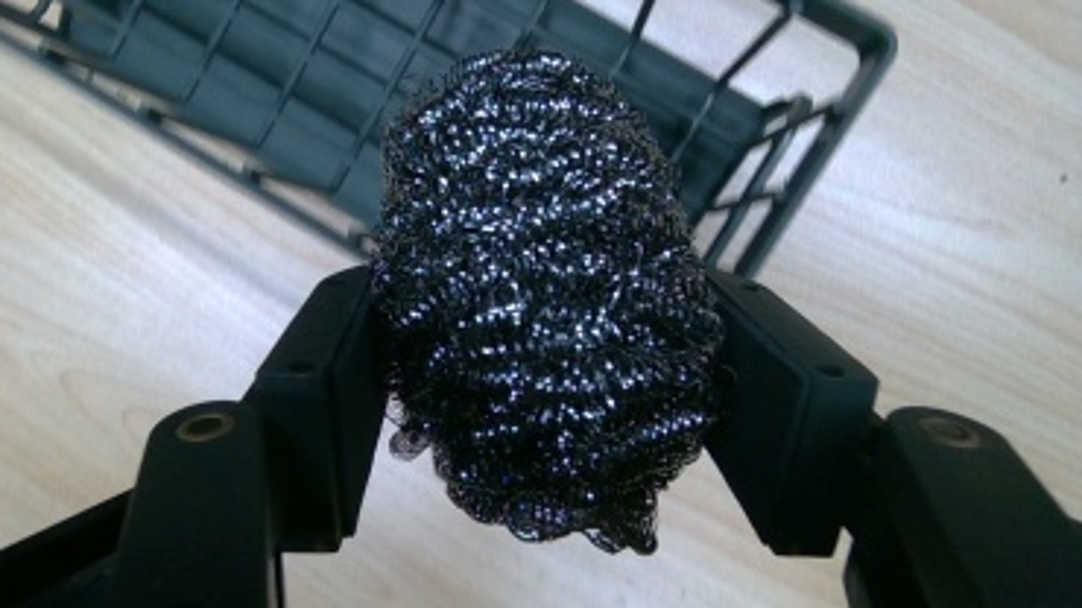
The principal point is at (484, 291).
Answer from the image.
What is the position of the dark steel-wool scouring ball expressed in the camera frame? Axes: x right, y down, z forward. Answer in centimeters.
0.7, 0.3, 6.9
